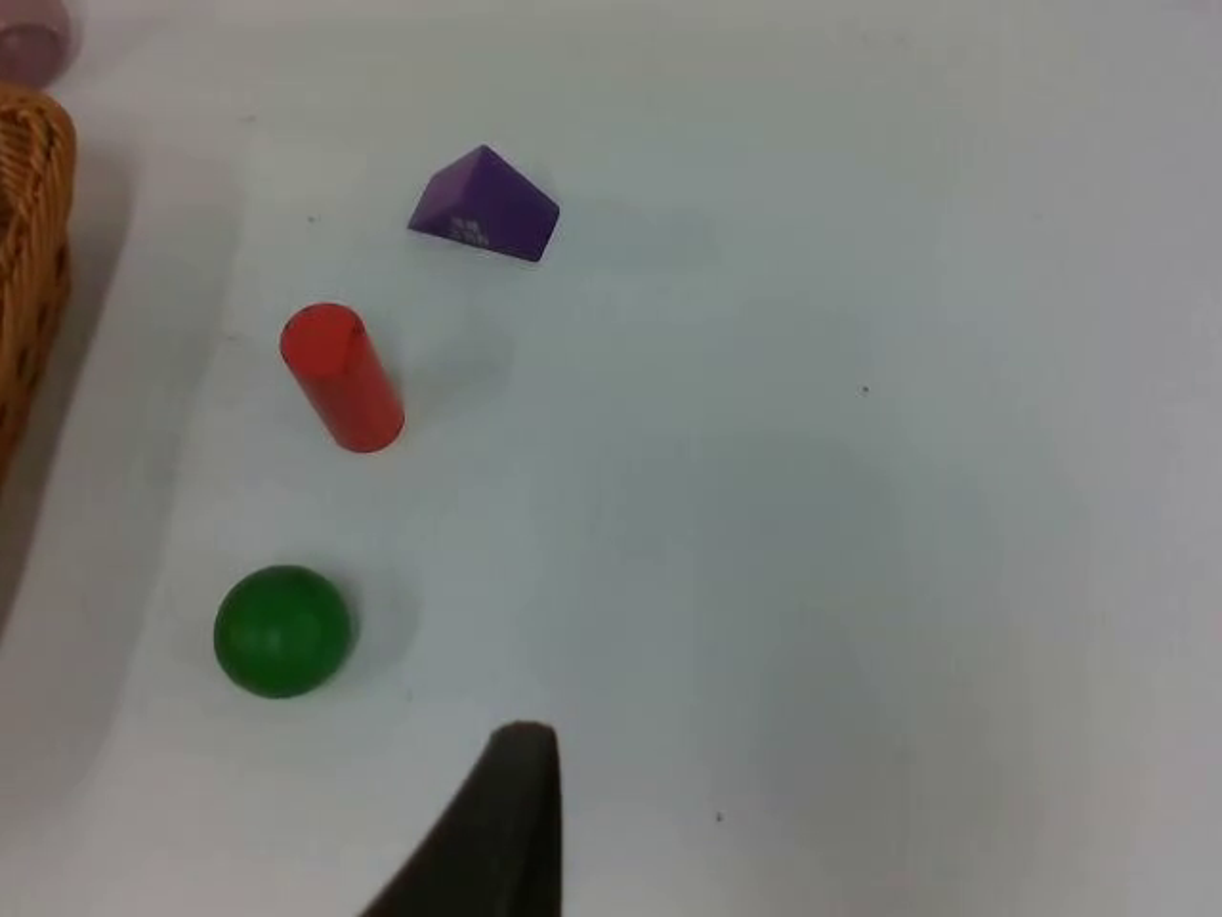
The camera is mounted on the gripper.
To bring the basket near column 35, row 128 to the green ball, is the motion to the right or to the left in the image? right
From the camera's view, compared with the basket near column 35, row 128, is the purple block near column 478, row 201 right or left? right
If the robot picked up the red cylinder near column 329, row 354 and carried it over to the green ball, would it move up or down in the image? down
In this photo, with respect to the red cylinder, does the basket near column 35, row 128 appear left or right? left
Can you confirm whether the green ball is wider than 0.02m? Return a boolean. true
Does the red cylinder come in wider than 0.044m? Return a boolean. false
